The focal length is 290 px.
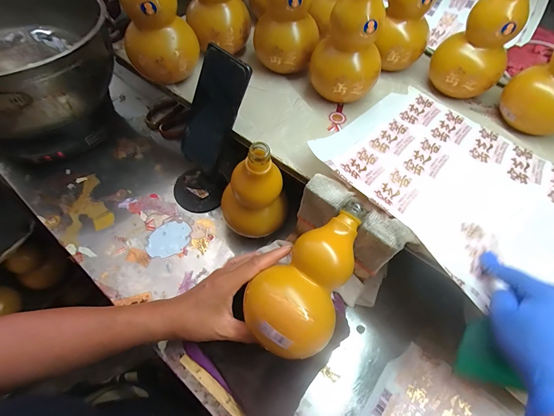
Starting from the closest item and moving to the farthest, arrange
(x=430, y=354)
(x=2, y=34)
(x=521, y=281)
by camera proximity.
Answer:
(x=521, y=281)
(x=430, y=354)
(x=2, y=34)

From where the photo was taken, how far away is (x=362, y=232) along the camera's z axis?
32.3cm

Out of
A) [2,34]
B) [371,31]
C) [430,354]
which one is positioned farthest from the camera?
[2,34]

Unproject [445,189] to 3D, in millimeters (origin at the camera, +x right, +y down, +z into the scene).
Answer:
(219, -24, 375)

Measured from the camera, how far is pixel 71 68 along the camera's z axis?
393mm

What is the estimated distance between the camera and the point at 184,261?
440 millimetres

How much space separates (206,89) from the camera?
404 millimetres

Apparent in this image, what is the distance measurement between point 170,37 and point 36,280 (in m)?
0.606

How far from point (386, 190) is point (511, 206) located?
0.520ft

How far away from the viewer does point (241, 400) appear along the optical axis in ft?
1.027

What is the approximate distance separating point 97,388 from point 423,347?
46.0 centimetres

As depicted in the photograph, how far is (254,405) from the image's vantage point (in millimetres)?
309

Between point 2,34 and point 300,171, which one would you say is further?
point 2,34

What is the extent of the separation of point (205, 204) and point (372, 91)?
32.8 cm

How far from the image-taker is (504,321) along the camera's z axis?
0.794ft

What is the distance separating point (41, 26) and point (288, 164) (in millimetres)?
485

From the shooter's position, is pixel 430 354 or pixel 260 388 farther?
pixel 430 354

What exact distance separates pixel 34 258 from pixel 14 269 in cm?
3.8

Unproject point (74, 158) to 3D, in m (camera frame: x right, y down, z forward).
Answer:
(-0.361, -0.088, 0.516)

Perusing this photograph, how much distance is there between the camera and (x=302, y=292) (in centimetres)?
30.7

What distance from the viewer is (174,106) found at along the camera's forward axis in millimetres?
606

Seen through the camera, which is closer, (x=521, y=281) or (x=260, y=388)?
(x=521, y=281)

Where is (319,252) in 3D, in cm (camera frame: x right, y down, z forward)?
(4.6, 4.7, 31.1)
